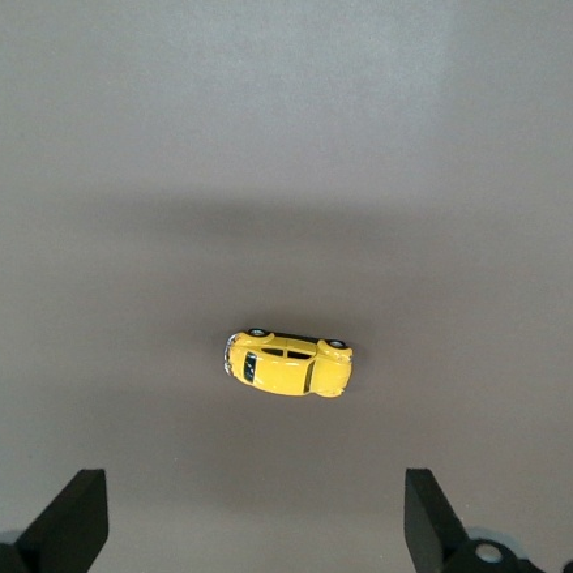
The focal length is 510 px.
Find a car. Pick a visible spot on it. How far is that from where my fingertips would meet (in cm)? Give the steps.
Where the fingertips would meet: pixel (258, 478), depth ≈ 16.4 cm
Car: pixel (289, 363), depth ≈ 41.2 cm
Forward = object depth − fingertip depth = 41.2 − 16.4 = 24.8 cm
Right of the fingertips ≈ 1.0 cm
Down from the fingertips ≈ -0.1 cm
Distance = √(forward² + right² + down²) = √(24.8² + 1.0² + (-0.1)²) = 24.8 cm
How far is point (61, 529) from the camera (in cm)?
12.0
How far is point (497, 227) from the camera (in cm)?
41.2
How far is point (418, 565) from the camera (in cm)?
13.6
